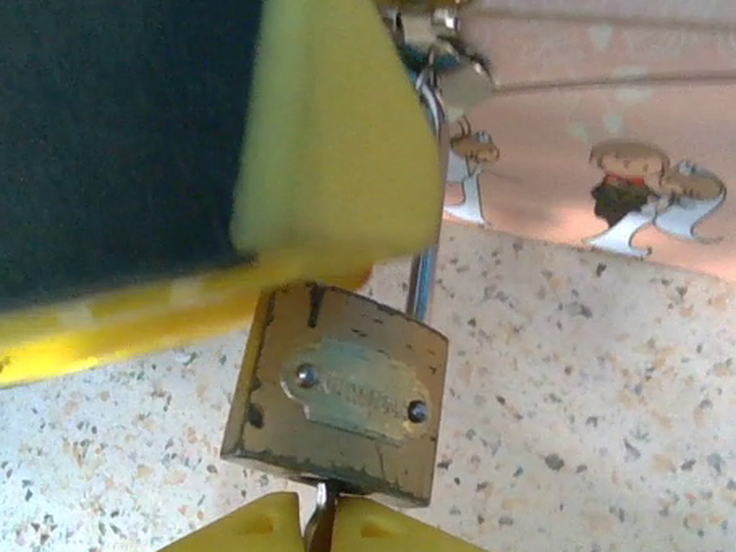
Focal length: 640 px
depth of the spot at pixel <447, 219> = 173mm.
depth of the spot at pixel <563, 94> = 117mm.
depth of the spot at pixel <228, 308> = 91mm.
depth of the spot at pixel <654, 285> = 152mm.
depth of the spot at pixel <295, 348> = 82mm.
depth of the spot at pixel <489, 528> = 131mm.
